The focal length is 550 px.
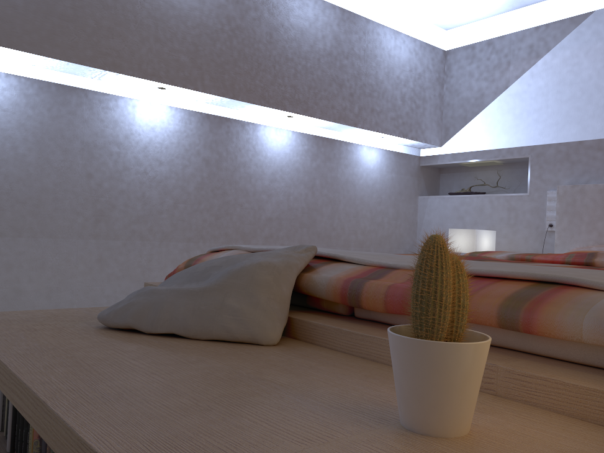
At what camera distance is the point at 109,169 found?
10.2 feet

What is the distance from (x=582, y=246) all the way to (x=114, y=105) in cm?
311

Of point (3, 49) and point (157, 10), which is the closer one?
point (3, 49)

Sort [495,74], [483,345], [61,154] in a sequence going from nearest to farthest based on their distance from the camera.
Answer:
[483,345]
[61,154]
[495,74]

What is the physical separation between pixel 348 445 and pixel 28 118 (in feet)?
8.99

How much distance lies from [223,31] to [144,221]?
1238mm

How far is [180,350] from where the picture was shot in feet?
3.88

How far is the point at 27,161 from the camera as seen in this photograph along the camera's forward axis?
9.33 feet

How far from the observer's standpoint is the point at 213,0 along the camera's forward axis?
3.28 metres

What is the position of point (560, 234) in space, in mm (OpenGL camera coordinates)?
(1785, -54, -3809)

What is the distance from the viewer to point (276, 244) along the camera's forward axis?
3.89 metres

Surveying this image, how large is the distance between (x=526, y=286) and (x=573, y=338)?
0.58ft

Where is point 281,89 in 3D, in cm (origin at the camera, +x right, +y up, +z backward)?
(-13, 90, -361)

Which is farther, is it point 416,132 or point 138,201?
point 416,132

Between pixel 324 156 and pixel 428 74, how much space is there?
123 centimetres

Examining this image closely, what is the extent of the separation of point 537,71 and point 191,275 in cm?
355

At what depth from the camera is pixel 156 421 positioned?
0.75 meters

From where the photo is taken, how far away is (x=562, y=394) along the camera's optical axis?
87 cm

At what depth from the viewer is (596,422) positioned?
0.83 m

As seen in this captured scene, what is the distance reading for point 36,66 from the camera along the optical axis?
2862 mm

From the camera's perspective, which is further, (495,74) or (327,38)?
(495,74)

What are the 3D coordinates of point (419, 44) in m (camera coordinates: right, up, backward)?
(0.97, 1.49, -4.51)

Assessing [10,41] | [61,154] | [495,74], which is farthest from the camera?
[495,74]
